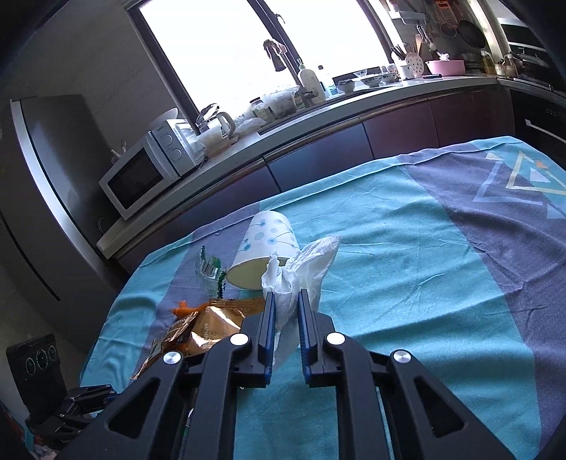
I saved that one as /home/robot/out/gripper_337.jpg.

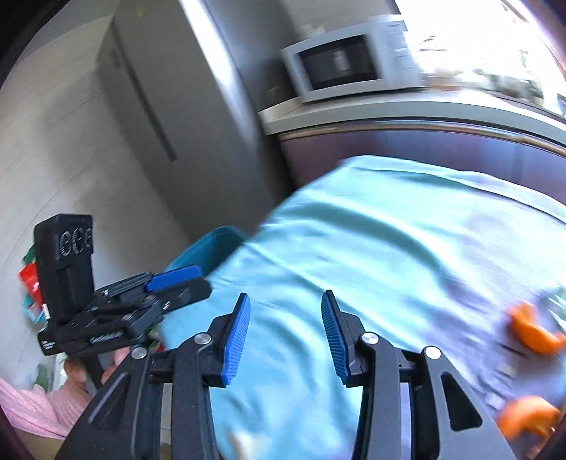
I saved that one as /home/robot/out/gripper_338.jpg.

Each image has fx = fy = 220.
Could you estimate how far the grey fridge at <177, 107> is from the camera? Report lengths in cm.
62 cm
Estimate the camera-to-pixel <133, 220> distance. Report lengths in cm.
114 cm
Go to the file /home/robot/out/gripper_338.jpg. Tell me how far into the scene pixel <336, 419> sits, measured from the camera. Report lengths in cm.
11 cm
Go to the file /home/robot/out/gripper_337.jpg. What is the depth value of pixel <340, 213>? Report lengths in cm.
28 cm
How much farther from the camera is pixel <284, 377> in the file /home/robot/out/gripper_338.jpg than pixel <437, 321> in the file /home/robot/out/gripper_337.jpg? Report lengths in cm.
3 cm
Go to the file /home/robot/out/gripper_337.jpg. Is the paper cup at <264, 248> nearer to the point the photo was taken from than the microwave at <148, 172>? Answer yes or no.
yes
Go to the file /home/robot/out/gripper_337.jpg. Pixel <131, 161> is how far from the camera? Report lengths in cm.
69 cm
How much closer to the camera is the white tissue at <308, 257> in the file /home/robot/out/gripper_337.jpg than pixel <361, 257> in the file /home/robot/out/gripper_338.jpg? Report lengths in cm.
8 cm
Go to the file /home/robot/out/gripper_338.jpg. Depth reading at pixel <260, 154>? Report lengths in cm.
66 cm
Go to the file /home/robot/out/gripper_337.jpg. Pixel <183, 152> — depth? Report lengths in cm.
74 cm
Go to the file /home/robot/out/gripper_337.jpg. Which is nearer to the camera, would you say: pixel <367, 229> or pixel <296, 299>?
pixel <296, 299>
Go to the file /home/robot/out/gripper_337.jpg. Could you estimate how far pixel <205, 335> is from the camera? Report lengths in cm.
18 cm
